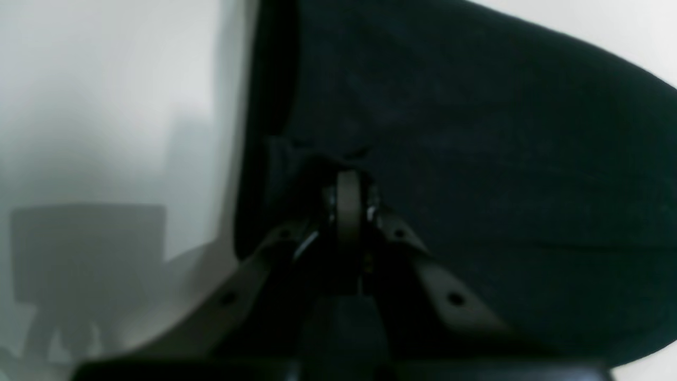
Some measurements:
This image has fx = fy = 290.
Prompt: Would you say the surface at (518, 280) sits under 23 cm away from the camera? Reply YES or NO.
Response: YES

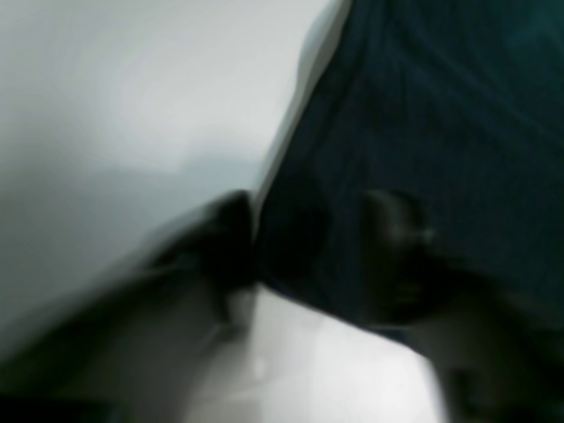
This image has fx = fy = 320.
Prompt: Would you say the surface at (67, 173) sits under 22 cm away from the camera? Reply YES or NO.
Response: YES

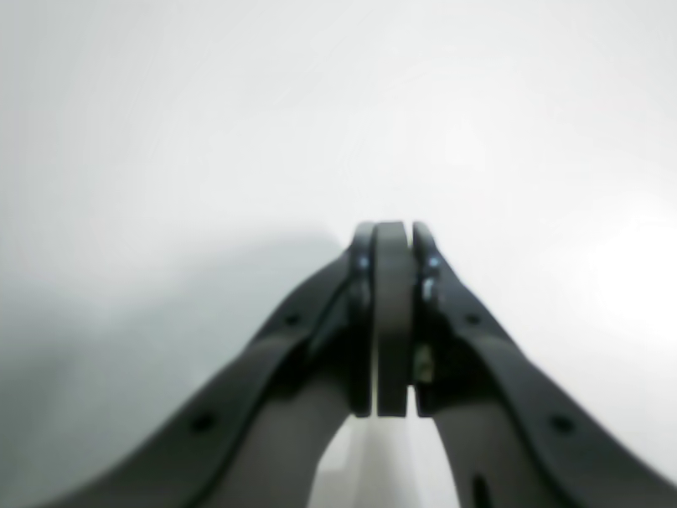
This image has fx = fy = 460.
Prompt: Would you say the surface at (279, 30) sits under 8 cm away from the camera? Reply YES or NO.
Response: NO

